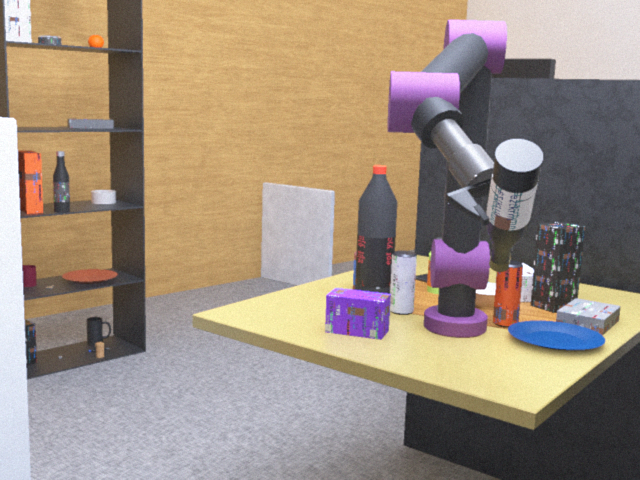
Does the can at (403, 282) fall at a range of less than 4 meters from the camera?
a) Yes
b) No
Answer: a) Yes
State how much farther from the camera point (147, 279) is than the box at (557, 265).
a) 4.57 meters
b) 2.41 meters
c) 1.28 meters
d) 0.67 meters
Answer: b) 2.41 meters
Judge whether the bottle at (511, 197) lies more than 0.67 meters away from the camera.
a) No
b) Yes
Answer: b) Yes
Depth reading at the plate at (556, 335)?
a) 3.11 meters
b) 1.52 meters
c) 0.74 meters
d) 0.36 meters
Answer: b) 1.52 meters
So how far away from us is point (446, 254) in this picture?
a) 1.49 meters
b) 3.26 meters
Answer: a) 1.49 meters
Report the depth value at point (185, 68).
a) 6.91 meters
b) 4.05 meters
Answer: b) 4.05 meters
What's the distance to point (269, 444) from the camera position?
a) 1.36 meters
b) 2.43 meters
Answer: b) 2.43 meters
